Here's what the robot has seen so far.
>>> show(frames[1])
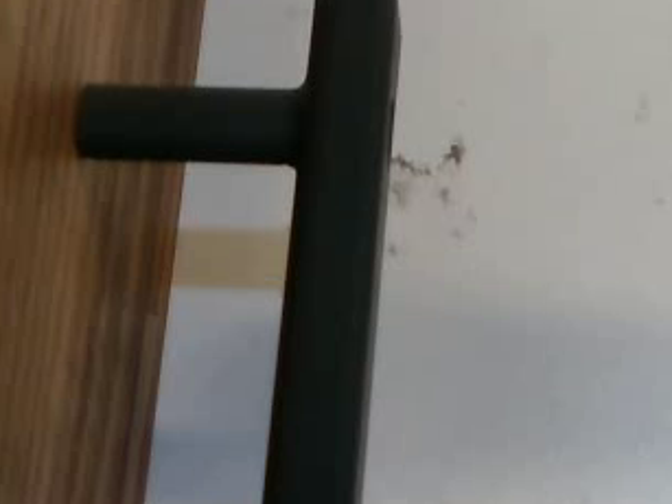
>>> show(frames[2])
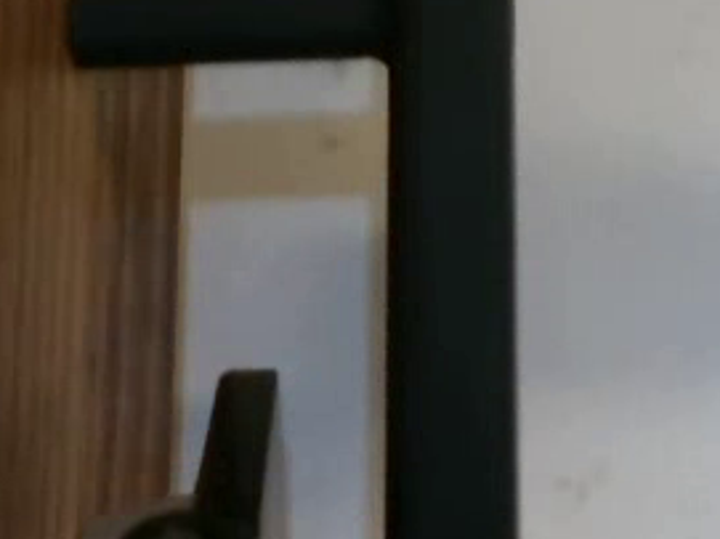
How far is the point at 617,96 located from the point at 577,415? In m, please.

0.050

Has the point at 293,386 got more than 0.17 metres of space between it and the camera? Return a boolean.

True

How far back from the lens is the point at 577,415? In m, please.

0.247

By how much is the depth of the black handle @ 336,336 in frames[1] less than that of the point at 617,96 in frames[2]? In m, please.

0.042

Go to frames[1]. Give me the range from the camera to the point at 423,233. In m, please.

0.290

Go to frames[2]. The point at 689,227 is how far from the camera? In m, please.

0.248

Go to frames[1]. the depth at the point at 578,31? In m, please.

0.299

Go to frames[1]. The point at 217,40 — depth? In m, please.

0.313

